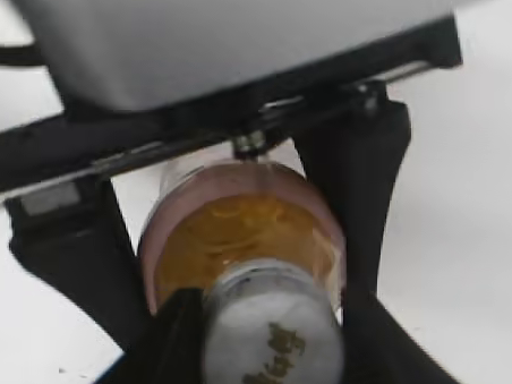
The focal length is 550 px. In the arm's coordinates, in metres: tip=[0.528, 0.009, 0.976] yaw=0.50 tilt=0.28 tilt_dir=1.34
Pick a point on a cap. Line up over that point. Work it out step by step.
Cap: at (273, 358)
Spot straight below the gripper: (274, 332)
Error right in the image ≈ -0.004 m
Error up in the image ≈ 0.003 m
Image right, in the arm's axes = (cos(yaw), sin(yaw)) = (cos(0.50), sin(0.50)) = (0.878, 0.479)
Image up, in the arm's axes = (-sin(yaw), cos(yaw)) = (-0.479, 0.878)
Move = error right × image right + error up × image up = -0.004 × (0.878, 0.479) + 0.003 × (-0.479, 0.878) = (-0.005, 0.001) m
New position = tip + move = (0.528, 0.009) + (-0.005, 0.001) = (0.523, 0.010) m
Length of the move = √((-0.005)² + 0.001²) = 0.005 m
Lined up before the move (within 0.02 m)? 0.005 < 0.02, so yes
